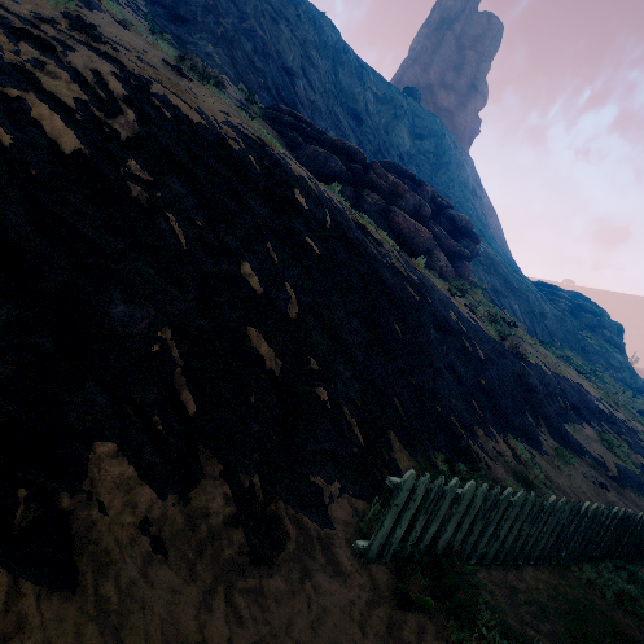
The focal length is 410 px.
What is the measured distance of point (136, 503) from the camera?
291 centimetres

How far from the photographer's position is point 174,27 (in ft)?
69.4

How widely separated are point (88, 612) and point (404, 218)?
17350 millimetres

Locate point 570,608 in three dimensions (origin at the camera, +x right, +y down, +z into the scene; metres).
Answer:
(3.02, 3.46, 4.85)

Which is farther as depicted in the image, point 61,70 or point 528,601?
point 61,70

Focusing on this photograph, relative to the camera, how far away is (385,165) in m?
25.3

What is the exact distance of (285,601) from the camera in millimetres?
3116

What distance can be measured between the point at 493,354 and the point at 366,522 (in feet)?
35.0

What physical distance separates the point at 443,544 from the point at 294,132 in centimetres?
1791

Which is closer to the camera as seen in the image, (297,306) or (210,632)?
(210,632)

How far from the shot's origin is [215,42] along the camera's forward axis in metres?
22.9

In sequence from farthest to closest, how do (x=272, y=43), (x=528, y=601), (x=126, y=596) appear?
(x=272, y=43) > (x=528, y=601) > (x=126, y=596)

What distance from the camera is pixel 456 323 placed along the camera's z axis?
1285cm

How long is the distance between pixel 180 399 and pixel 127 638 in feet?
5.62

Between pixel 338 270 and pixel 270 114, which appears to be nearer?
pixel 338 270

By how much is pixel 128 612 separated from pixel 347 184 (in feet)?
55.7

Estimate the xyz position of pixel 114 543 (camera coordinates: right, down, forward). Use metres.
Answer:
(-1.29, 1.38, 2.65)

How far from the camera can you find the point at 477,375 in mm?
11553

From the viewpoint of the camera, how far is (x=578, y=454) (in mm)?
13109

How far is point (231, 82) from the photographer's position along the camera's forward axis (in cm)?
2042

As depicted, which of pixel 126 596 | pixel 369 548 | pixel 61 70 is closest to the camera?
pixel 126 596

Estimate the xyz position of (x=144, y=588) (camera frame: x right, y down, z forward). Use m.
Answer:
(-1.08, 1.63, 2.58)

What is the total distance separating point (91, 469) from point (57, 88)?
4.63 m
